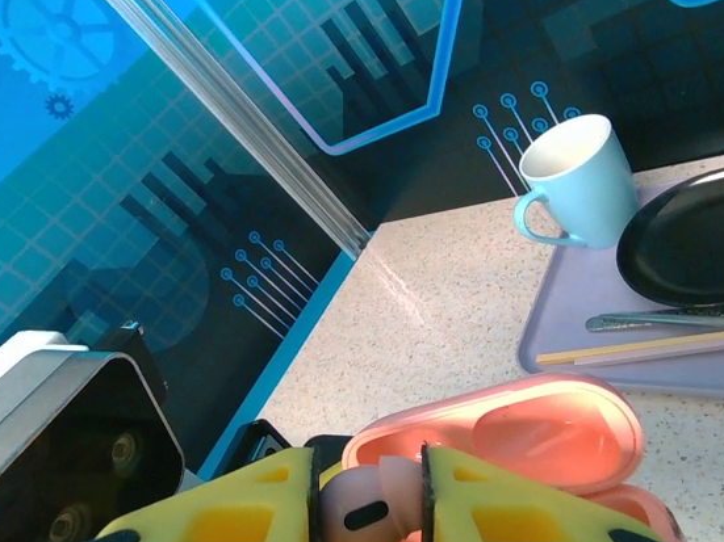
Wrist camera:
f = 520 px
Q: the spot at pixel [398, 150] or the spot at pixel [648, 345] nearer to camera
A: The spot at pixel [648, 345].
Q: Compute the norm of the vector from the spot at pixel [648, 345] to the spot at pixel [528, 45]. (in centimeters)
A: About 30.2 centimeters.
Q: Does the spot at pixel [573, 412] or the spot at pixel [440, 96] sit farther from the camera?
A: The spot at pixel [440, 96].
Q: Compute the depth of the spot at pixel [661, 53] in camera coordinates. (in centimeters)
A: About 44.4 centimeters.
